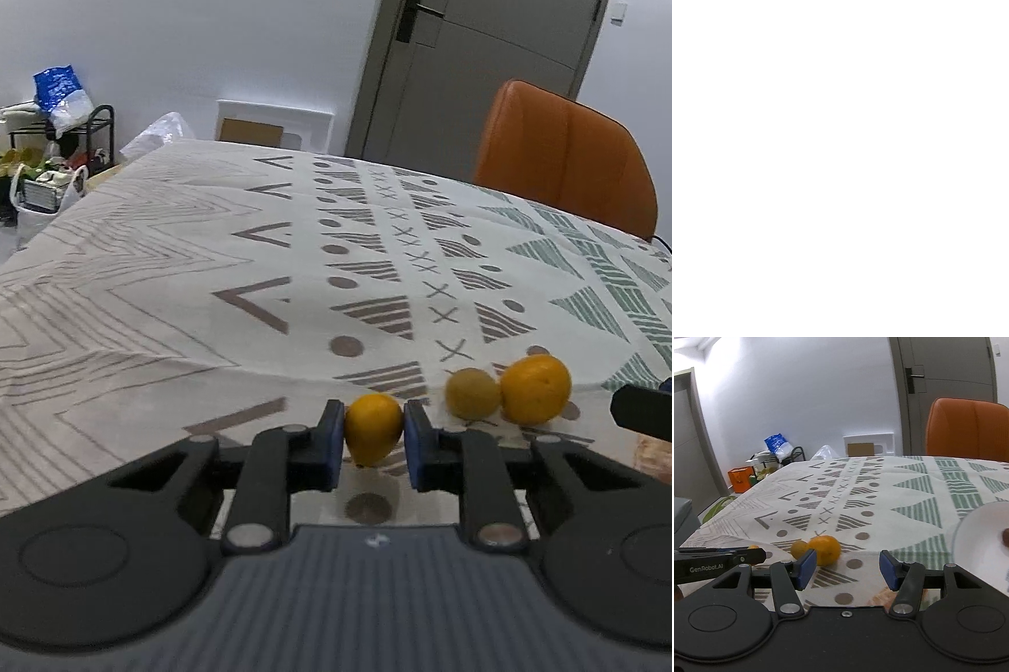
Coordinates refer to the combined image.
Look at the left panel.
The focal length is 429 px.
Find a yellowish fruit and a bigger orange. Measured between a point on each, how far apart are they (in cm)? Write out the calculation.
Yellowish fruit: pixel (474, 394), depth ≈ 19.4 cm
Bigger orange: pixel (536, 389), depth ≈ 19.4 cm
Offset across the image ≈ 3.1 cm
Depth offset = 19.4 - 19.4 = 0.0 cm
Distance = sqrt(offset across the image^2 + depth offset^2) = sqrt(3.1^2 + 0.0^2) = 3.1 cm
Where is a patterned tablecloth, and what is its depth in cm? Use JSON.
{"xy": [151, 293], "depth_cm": 21.5}
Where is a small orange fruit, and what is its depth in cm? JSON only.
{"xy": [373, 427], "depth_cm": 13.0}
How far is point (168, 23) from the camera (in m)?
1.23
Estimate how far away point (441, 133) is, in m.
1.61
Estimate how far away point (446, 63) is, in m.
1.44
